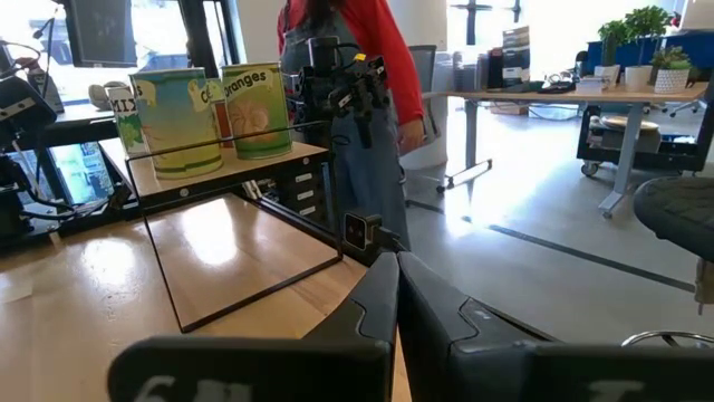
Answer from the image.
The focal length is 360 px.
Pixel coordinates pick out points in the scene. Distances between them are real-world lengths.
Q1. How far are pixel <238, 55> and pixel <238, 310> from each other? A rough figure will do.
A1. 9 ft

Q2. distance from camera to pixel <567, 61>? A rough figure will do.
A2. It's 11 ft away.

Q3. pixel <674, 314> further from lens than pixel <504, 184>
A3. nope

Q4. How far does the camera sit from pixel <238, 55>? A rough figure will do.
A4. It's roughly 9 ft from the lens.

